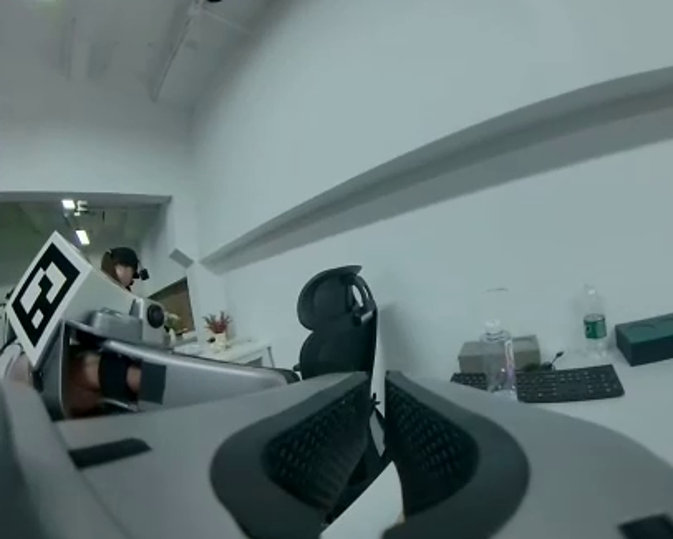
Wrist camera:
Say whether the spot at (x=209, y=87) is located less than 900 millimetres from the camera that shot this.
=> No.
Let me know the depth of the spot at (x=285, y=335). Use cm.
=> Approximately 158.1 centimetres.
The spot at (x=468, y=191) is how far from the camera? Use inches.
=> Approximately 28.9 inches.
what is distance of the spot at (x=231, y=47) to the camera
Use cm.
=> Approximately 161.3 centimetres.
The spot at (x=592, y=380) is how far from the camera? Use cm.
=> Approximately 36.8 centimetres.
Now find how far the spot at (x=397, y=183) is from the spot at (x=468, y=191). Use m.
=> Approximately 0.290 metres.
